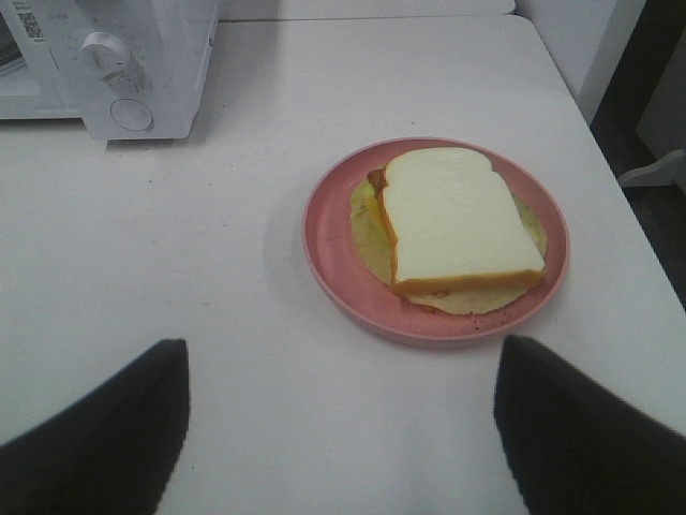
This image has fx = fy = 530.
Q1. If a camera's view just spans the pink plate at [337, 265], would the round button at [132, 115] at that same distance fit inside it too?
A1. yes

Q2. Suppose the pink plate at [337, 265] and the round button at [132, 115] traded containers that were each made to measure. Which would end up not fitting, the pink plate at [337, 265] or the round button at [132, 115]?
A2. the pink plate

Q3. To get the round button at [132, 115] out of the picture by the shortest sideways route, do I slide it left or right?
A3. left

